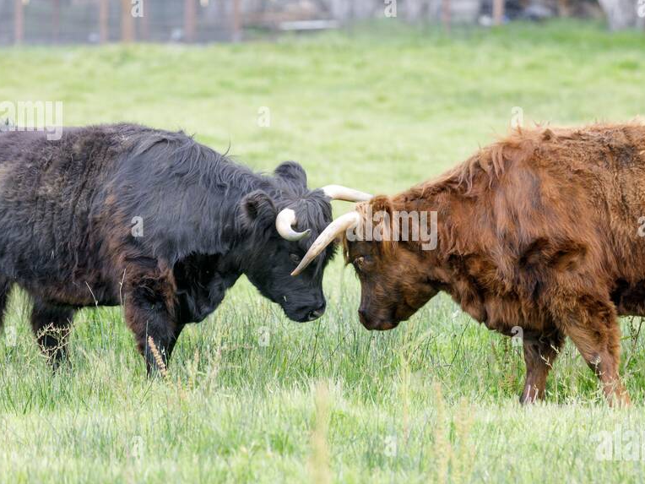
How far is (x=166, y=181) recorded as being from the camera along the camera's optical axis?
7.82 metres

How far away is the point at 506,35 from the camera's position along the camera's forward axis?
27412 mm

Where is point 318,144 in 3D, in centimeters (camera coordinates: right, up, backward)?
(-5, 126, -1774)

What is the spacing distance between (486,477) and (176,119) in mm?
15069

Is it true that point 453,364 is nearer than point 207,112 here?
Yes

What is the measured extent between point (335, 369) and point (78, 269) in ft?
5.37

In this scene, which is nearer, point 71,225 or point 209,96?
point 71,225

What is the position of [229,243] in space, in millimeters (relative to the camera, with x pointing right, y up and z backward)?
(-526, -10, -7791)

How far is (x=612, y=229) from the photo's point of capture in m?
6.81

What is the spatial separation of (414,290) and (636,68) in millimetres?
16942

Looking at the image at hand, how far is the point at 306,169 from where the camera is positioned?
16173mm

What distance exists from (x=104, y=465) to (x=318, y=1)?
3143 centimetres

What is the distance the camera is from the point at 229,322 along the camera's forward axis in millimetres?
8760

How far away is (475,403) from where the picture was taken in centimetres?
649

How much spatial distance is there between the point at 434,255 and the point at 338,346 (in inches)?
36.6

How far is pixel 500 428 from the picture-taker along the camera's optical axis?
593cm

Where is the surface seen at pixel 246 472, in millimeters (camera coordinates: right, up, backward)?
(-286, -873, -5205)

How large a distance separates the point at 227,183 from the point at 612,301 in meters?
2.29

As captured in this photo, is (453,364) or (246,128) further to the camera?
(246,128)

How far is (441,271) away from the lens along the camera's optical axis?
7.24m

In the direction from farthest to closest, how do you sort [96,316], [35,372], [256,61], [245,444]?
[256,61] > [96,316] > [35,372] > [245,444]

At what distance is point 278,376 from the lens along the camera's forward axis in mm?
7275

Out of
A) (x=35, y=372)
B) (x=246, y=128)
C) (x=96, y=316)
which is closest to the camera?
(x=35, y=372)
